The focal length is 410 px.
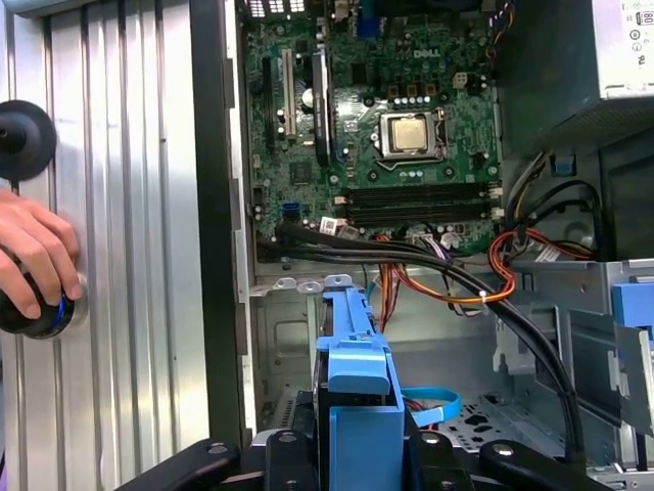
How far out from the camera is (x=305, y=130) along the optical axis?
0.397 m

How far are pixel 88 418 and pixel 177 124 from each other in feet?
1.037

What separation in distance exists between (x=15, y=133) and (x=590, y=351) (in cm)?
54.0

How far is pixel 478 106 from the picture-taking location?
1.314 feet

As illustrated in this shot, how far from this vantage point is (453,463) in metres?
0.095

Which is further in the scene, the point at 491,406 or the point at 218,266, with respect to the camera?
the point at 491,406

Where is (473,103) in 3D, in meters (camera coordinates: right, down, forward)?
(0.146, -0.146, 0.401)

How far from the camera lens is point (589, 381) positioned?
0.273 m

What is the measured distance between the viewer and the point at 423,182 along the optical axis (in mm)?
397

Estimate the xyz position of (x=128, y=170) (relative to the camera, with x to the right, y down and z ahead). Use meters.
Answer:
(-0.208, -0.084, 0.420)

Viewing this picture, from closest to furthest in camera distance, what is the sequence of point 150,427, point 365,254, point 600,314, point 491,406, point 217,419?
point 217,419
point 600,314
point 365,254
point 491,406
point 150,427

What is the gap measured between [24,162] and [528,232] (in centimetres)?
50.2

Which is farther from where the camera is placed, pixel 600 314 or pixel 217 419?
pixel 600 314

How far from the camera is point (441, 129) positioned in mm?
398

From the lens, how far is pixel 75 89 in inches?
16.63

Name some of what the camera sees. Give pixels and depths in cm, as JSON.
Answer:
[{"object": "blue carrier", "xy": [353, 393], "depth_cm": 11.4}]

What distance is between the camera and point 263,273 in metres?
0.400

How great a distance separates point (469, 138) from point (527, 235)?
0.367 feet
